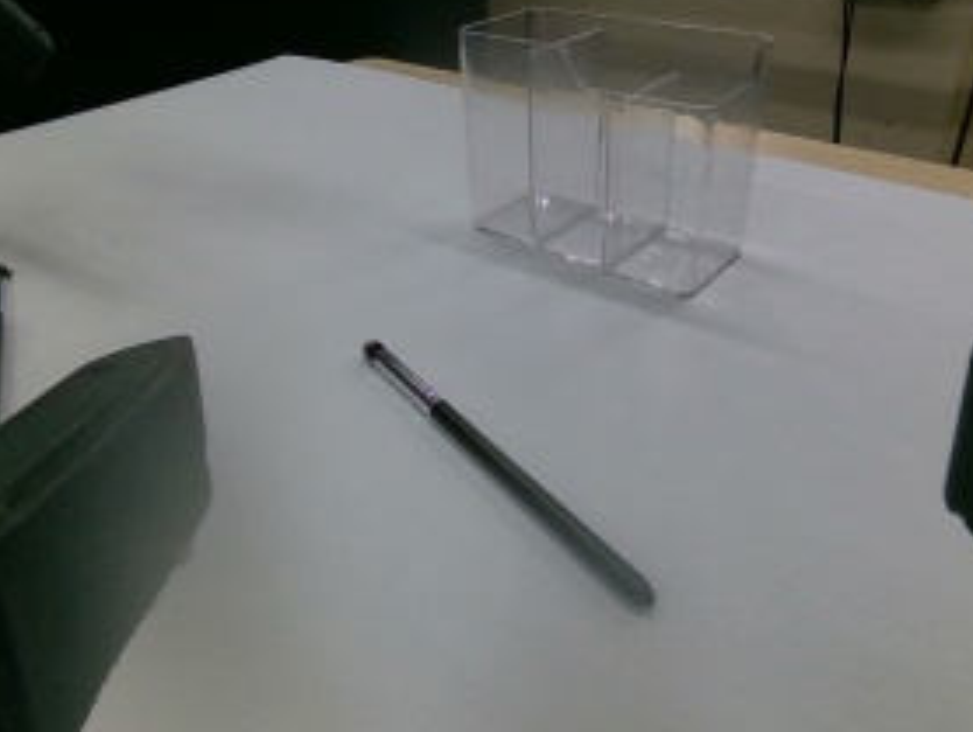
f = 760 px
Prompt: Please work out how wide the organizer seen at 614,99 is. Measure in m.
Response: approx. 0.129 metres

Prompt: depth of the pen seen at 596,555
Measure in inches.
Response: approx. 8.3 inches

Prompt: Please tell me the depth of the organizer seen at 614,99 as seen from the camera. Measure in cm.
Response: approx. 30.6 centimetres

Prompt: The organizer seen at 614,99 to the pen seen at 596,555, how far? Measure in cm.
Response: approx. 18.1 centimetres

